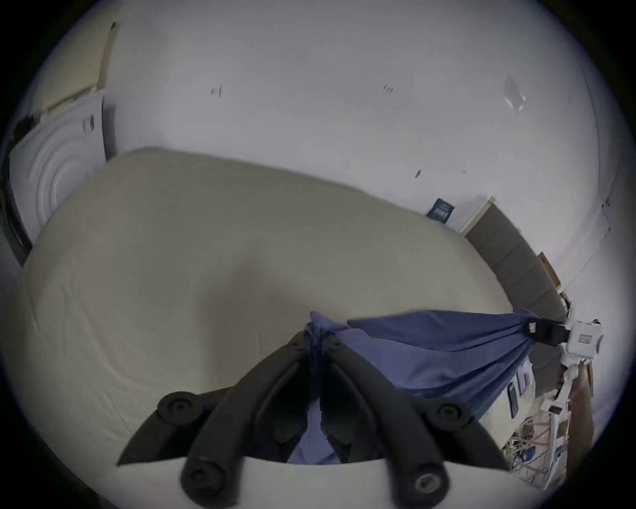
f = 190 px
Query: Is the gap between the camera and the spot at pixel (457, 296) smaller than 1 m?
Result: yes
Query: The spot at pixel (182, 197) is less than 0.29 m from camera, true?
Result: no
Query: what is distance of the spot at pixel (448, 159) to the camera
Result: about 0.719 m
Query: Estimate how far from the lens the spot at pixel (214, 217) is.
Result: about 0.411 m
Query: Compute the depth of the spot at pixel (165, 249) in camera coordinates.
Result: about 0.305 m
